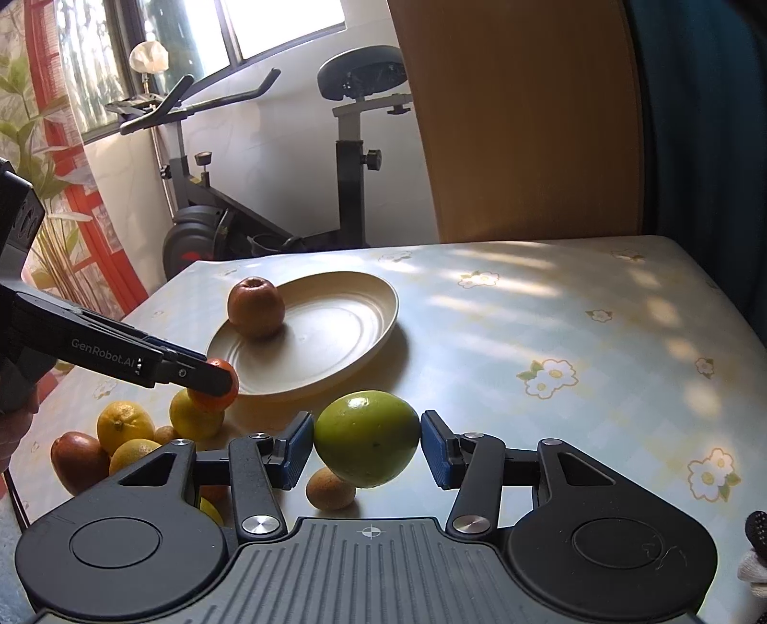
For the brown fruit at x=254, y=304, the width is 2.3 in.
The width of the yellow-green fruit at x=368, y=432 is 1.5 in.
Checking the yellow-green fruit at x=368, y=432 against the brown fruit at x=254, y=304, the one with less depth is the yellow-green fruit.
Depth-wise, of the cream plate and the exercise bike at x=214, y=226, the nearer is the cream plate.
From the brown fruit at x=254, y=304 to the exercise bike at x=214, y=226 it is 31.9 in.
